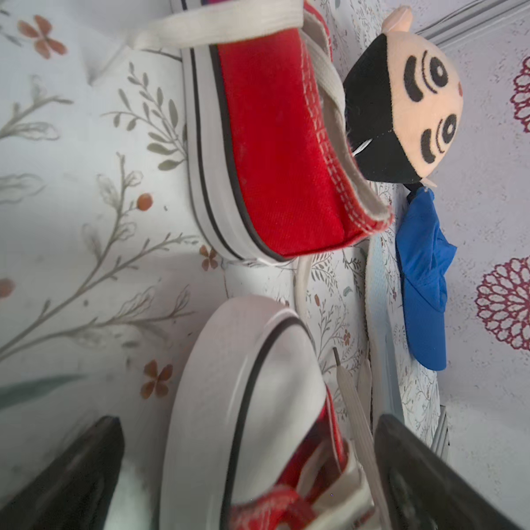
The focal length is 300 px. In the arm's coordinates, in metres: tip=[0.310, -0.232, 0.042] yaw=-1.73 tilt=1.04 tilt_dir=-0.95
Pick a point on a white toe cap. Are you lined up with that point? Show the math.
White toe cap: pixel (282, 394)
Spot straight below the gripper: (255, 429)
Gap right in the picture ≈ 0.011 m
Gap up in the picture ≈ 0.009 m
Picture right, in the arm's axes = (cos(yaw), sin(yaw)) = (cos(-1.73), sin(-1.73)) = (-0.159, -0.987)
Picture up, in the arm's axes = (-sin(yaw), cos(yaw)) = (0.987, -0.159)
Move = gap right × picture right + gap up × picture up = 0.011 × (-0.159, -0.987) + 0.009 × (0.987, -0.159) = (0.007, -0.012) m
Goal = tip + move = (0.310, -0.232) + (0.007, -0.012) = (0.317, -0.244) m
Length of the move = √(0.007² + (-0.012)²) = 0.014 m
Lined up (within 0.02 m)? 0.014 < 0.02, so yes
